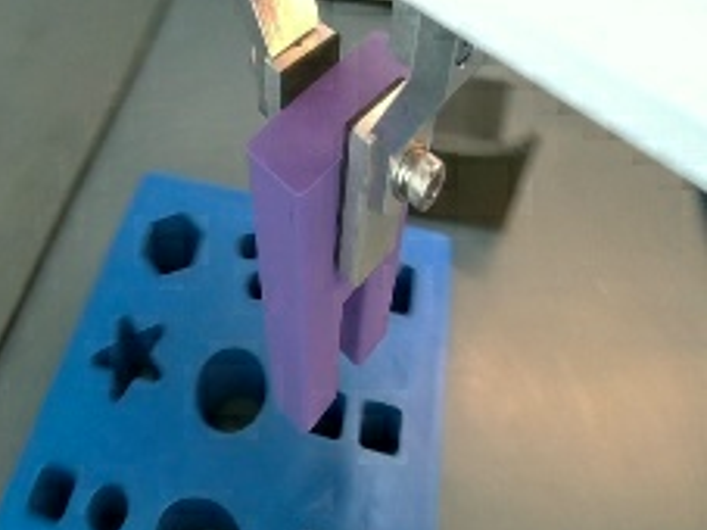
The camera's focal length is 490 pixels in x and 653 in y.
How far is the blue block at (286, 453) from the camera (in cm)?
27.9
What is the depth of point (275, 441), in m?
0.277
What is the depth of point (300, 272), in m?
0.141
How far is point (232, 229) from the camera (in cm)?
34.4
